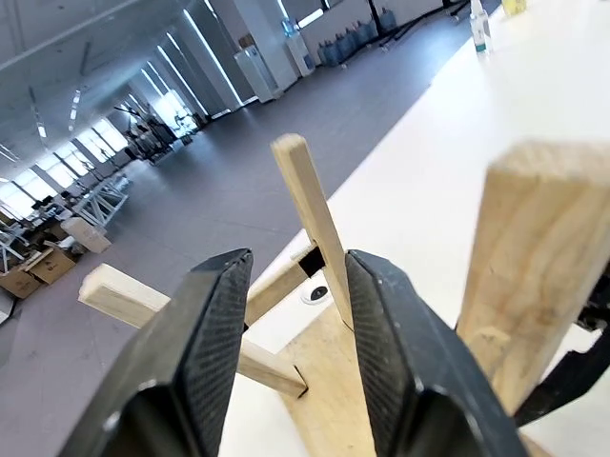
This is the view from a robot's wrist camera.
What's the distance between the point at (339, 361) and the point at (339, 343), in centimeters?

2.2

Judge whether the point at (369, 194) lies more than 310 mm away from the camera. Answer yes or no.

Yes.

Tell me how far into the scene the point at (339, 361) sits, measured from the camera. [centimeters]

32.2

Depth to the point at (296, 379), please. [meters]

0.300

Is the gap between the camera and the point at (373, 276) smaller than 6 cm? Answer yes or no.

No.

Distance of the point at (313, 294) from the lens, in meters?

0.424

